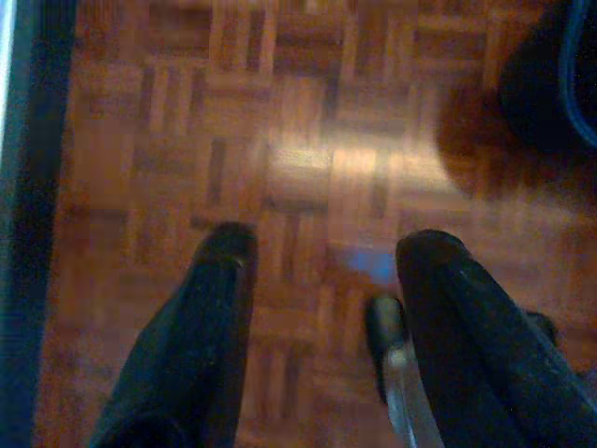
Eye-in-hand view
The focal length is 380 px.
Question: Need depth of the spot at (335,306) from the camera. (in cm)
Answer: I'd say 64.3 cm.

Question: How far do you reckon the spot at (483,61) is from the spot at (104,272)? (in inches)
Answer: About 29.7 in apart.

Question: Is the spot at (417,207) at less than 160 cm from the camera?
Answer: Yes.

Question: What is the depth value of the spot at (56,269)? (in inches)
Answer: That's 26.3 in.

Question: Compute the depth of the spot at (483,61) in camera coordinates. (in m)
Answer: I'd say 0.649 m.

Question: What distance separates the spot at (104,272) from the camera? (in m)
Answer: Maybe 0.664 m.

